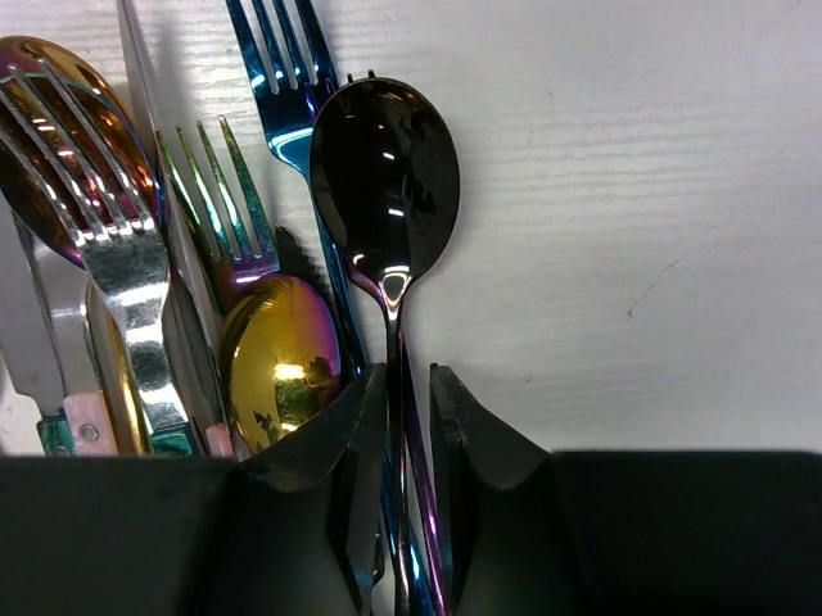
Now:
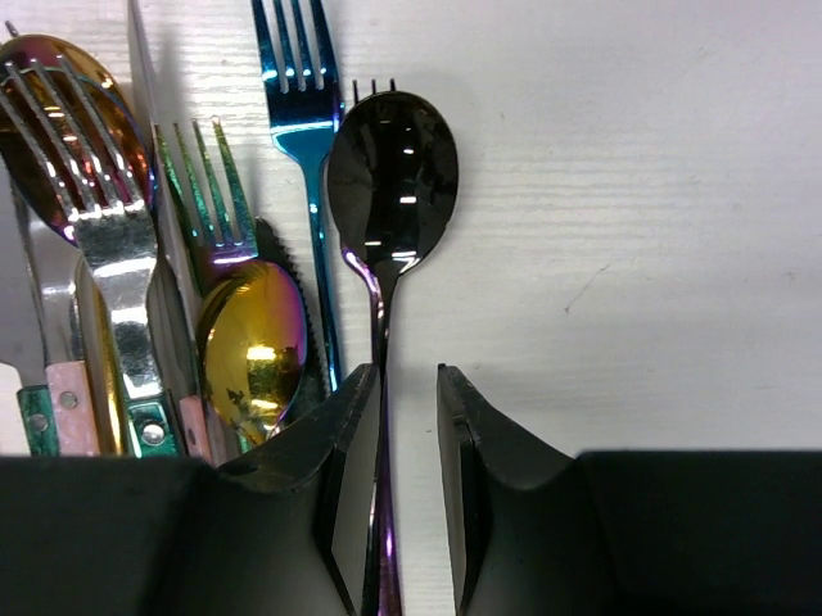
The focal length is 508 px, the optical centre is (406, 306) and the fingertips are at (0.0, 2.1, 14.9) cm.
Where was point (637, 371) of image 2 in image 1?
[710, 378]
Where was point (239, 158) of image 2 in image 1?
[253, 160]
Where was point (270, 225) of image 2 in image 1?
[291, 233]
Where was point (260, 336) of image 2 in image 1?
[287, 356]
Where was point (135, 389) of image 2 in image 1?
[158, 419]
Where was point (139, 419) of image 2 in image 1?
[164, 451]
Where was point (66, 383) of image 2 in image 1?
[85, 414]
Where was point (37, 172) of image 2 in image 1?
[35, 193]
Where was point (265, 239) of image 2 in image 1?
[286, 249]
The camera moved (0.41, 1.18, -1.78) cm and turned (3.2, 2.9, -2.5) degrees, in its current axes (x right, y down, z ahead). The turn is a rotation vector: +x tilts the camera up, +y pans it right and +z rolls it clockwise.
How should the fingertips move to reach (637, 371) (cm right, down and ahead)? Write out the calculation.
In image 1: (710, 378)
Lens distortion: small
With the camera's turn undone = (710, 378) rotated by (-3.2, -2.9, 2.5) degrees = (675, 417)
Shift in y = 417 - 371 = 46 px
Pixels from centre = 417 - 306 = 111 px
Depth = (focal length × move down - pixels from centre × move ahead) / shift = (508 × 1.18 - 111 × (-1.78)) / 46 = (599.44 - (-197.58)) / 46 = 797.02 / 46 = 17.3 cm
Right of the camera = (x - centre x) × depth / focal length = (637 - 406) × 17.3 / 508 = 7.9 cm
Down from the camera = (y - centre y) × depth / focal length = (371 - 306) × 17.3 / 508 = 2.2 cm
From the fingertips = (right, down, depth) - fingertips = (7.9, 2.2, 17.3) - (0.0, 2.1, 14.9) = (7.9, 0.1, 2.4) cm
Between the fingers? no
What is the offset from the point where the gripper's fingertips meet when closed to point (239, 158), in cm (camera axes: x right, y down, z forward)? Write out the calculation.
In image 1: (253, 160)
Lens distortion: small
With the camera's turn undone = (253, 160) rotated by (-3.2, -2.9, 2.5) degrees = (233, 181)
Shift in y = 181 - 158 = 23 px
Pixels from centre = 181 - 306 = -125 px
Depth = (focal length × move down - pixels from centre × move ahead) / shift = (508 × 1.18 - (-125) × (-1.78)) / 23 = (599.44 - 222.5) / 23 = 376.94 / 23 = 16.4 cm
Right of the camera = (x - centre x) × depth / focal length = (239 - 406) × 16.4 / 508 = -5.4 cm
Down from the camera = (y - centre y) × depth / focal length = (158 - 306) × 16.4 / 508 = -4.8 cm
From the fingertips = (right, down, depth) - fingertips = (-5.4, -4.8, 16.4) - (0.0, 2.1, 14.9) = (-5.4, -6.9, 1.5) cm
Between the fingers? no
